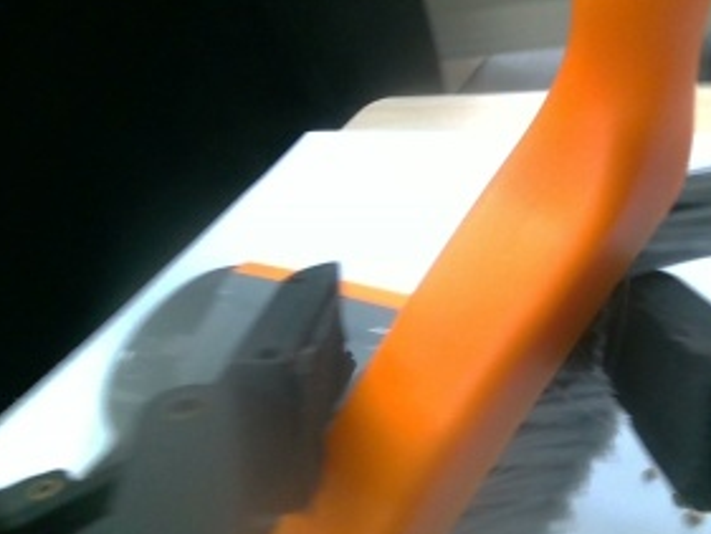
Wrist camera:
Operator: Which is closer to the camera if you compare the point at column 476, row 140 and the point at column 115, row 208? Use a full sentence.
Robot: Weighing the point at column 476, row 140 against the point at column 115, row 208 for camera distance, the nearer is the point at column 476, row 140.
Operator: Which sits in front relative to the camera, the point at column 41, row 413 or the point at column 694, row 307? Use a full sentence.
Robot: Looking at the point at column 41, row 413 and the point at column 694, row 307, the camera sits closer to the point at column 694, row 307.
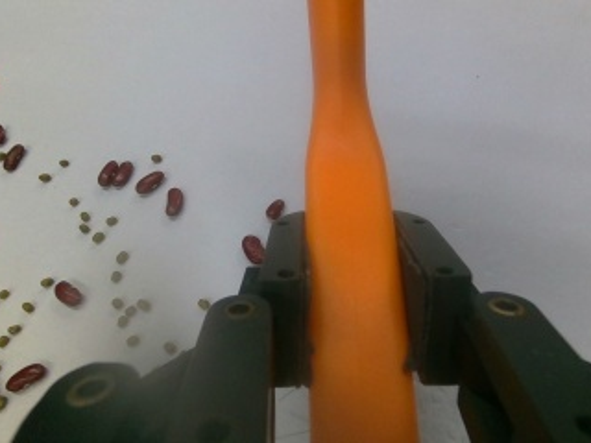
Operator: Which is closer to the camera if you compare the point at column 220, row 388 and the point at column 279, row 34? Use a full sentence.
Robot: Weighing the point at column 220, row 388 against the point at column 279, row 34 for camera distance, the nearer is the point at column 220, row 388.
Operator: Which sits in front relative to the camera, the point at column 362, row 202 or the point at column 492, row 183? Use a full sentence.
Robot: Looking at the point at column 362, row 202 and the point at column 492, row 183, the camera sits closer to the point at column 362, row 202.
